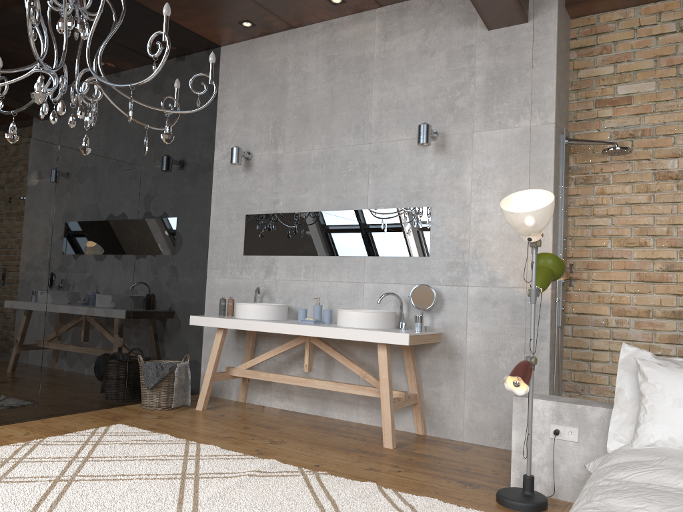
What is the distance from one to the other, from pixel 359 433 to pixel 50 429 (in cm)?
212

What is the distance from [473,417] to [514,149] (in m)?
1.91

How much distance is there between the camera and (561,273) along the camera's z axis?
3171mm

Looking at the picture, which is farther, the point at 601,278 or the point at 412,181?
the point at 412,181

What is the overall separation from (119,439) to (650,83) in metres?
3.77

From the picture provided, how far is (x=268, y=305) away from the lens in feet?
15.5

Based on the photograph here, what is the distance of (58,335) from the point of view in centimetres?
437

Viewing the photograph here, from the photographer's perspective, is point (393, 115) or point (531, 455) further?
point (393, 115)

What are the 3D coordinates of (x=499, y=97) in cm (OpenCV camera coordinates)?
(113, -114, 425)

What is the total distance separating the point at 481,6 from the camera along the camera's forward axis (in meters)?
4.06

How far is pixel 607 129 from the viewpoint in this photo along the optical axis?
3.25 metres

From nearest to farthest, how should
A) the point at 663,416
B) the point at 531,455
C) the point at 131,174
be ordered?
1. the point at 663,416
2. the point at 531,455
3. the point at 131,174

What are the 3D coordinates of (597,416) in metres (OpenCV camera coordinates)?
(1.29, 0.81, 2.98)

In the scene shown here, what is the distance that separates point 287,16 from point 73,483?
12.9ft

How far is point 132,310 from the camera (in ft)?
16.2

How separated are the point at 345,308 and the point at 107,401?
2042 mm

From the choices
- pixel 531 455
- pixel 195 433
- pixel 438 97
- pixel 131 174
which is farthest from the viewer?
pixel 131 174

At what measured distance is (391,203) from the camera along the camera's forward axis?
4645mm

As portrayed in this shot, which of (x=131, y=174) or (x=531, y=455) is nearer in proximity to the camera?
(x=531, y=455)

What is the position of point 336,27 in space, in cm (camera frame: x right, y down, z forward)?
(-4, -196, 507)

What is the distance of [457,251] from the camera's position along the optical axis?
433cm

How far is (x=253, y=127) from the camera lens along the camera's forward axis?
18.0 feet

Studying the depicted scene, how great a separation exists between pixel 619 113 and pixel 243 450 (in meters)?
2.96
